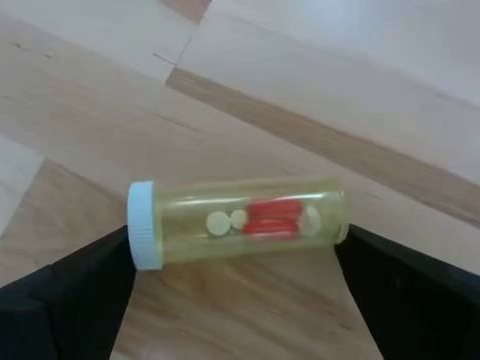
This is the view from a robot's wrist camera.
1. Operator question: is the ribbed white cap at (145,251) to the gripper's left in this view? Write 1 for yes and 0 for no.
1
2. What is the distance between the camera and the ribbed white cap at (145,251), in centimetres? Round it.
About 9 cm.
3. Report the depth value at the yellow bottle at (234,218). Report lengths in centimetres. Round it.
About 10 cm.
